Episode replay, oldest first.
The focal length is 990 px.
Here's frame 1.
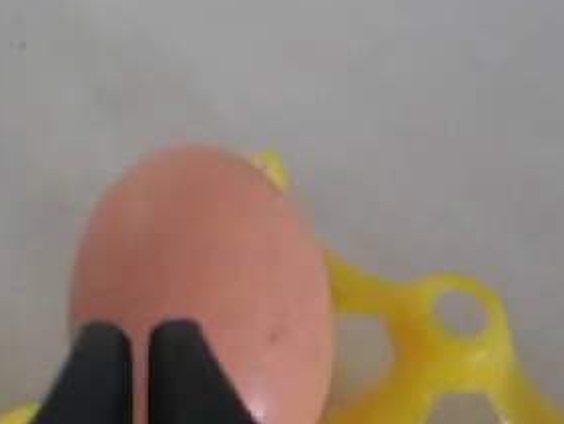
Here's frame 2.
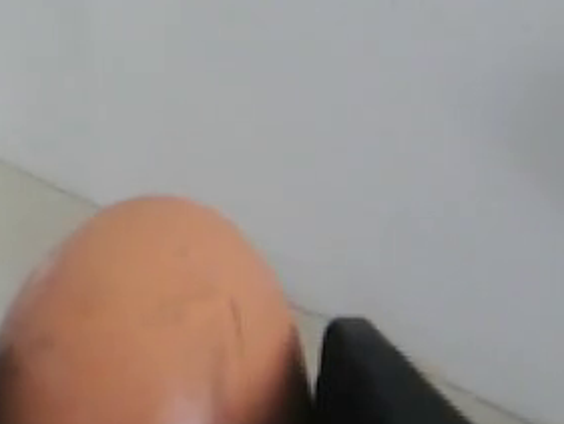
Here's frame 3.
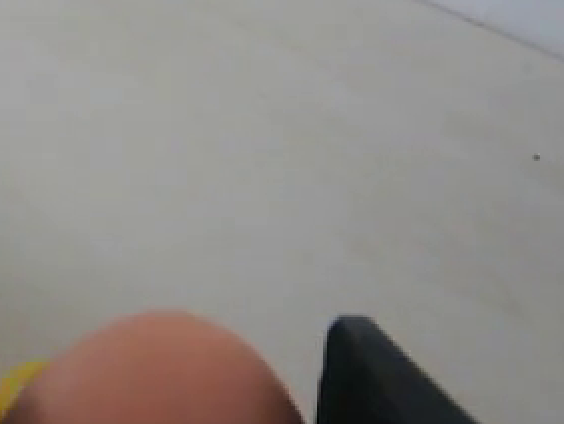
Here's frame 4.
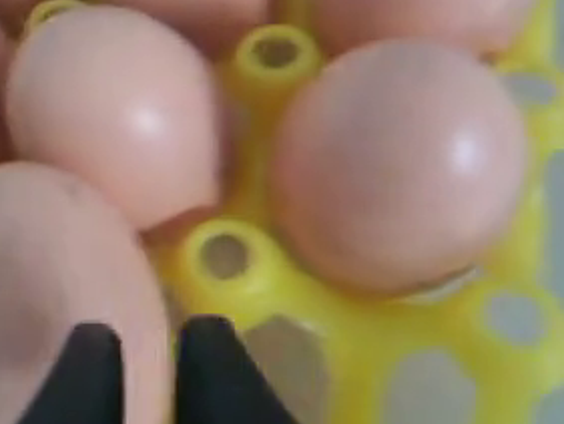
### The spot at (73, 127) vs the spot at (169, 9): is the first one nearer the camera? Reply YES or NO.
YES

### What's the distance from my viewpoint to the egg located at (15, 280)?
6.0 inches

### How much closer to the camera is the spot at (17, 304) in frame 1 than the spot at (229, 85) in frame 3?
6.5 inches

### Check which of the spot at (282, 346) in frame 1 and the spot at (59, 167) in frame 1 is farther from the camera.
the spot at (59, 167) in frame 1

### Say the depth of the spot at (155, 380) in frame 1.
4.0 inches

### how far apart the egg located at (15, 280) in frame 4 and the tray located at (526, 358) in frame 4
3.3 inches

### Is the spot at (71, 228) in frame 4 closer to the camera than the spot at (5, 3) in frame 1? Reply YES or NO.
YES

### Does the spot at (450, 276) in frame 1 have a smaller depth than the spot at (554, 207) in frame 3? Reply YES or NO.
YES

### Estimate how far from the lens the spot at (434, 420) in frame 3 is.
3.8 inches

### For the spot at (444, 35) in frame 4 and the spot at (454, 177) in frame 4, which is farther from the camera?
the spot at (444, 35) in frame 4

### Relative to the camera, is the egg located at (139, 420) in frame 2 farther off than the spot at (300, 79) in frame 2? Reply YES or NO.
NO

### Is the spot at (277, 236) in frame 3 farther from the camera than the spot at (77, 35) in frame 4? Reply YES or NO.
YES

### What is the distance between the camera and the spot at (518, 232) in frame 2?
17.4 inches

